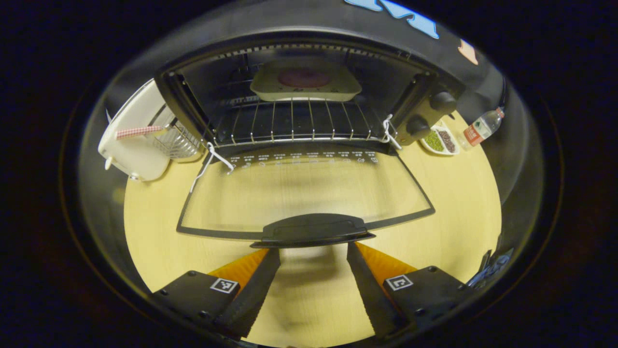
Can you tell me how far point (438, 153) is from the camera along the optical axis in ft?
0.775

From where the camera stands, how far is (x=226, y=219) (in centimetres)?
18.0

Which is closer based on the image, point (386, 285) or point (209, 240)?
point (386, 285)

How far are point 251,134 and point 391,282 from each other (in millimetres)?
237

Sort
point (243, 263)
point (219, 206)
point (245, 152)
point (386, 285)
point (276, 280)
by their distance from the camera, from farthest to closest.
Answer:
point (245, 152) → point (219, 206) → point (276, 280) → point (243, 263) → point (386, 285)

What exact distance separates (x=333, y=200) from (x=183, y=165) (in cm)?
28.6

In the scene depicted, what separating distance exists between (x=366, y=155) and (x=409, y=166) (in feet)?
0.292

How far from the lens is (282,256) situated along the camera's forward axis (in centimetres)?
17.4

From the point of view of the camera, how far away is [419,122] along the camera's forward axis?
170 millimetres

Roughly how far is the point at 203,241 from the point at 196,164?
155 millimetres

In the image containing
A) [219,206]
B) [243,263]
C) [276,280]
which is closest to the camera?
[243,263]

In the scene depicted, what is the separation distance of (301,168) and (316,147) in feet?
0.160

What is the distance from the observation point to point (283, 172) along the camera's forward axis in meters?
0.216

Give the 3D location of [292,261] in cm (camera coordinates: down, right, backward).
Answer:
(12.1, -2.2, -17.1)

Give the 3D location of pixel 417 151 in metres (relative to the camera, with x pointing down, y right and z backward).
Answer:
(-0.059, 0.213, -0.248)

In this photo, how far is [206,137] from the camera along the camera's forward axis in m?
0.184

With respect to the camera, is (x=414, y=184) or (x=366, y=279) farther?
(x=414, y=184)

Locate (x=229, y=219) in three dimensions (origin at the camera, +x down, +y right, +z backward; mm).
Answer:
(63, -107, -180)

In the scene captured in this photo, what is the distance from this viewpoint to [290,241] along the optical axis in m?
0.117

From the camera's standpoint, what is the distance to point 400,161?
22.9 centimetres

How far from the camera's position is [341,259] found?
6.80 inches

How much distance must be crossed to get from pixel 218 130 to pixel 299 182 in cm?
15.4

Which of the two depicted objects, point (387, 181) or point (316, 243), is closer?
point (316, 243)
